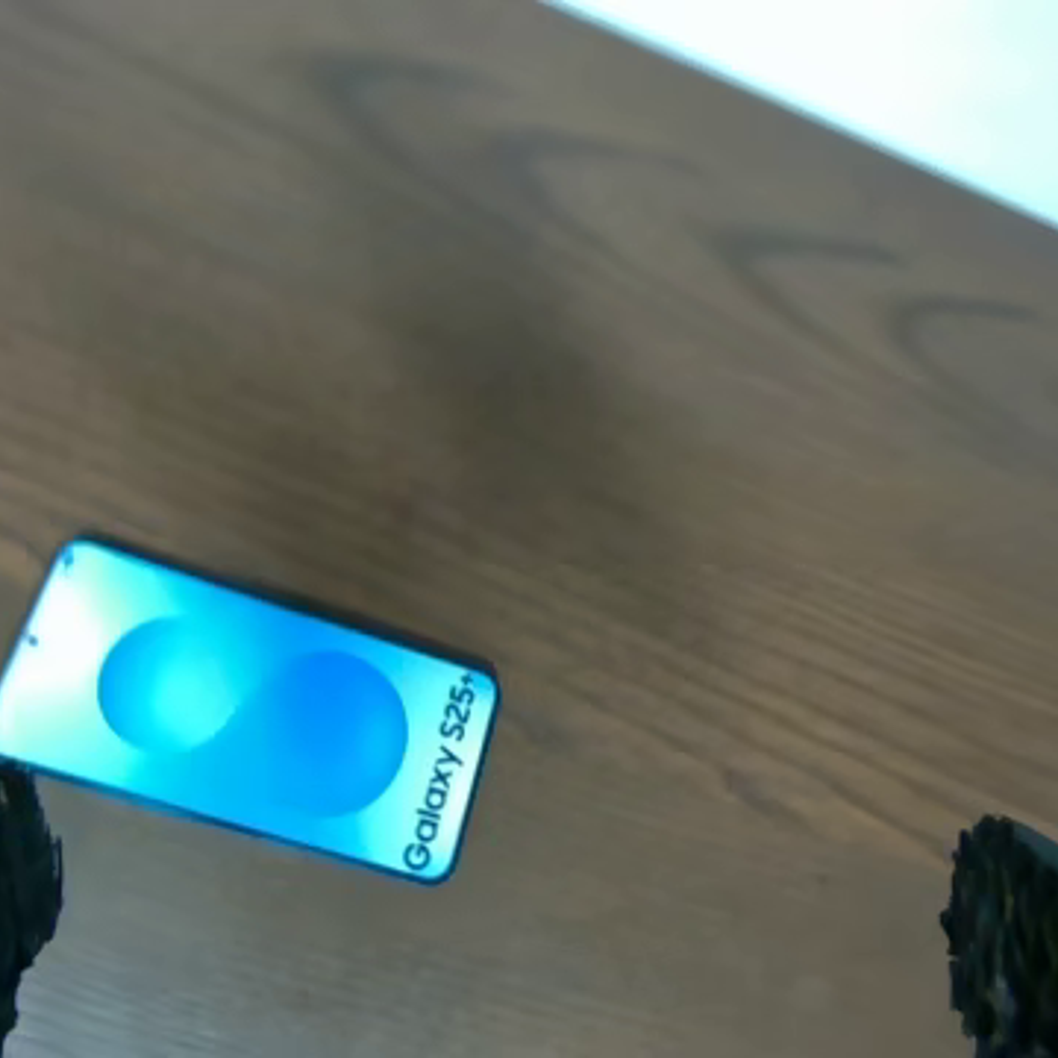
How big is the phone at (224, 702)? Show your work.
True size ≈ 15.6 cm
Edges: (19, 639), (477, 780)
Size in pixels = √((477 - 19)² + (780 - 639)²) = 479 px
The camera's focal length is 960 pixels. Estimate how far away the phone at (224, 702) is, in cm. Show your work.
Distance = focal length · true size / size in pixels = 960 · 15.6 / 479 = 31.3 cm
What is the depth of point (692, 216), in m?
0.441
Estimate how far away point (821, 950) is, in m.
0.349
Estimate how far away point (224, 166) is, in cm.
38.4
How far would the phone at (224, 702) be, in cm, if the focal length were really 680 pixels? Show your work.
Distance = focal length · true size / size in pixels = 680 · 15.6 / 479 = 22.1 cm
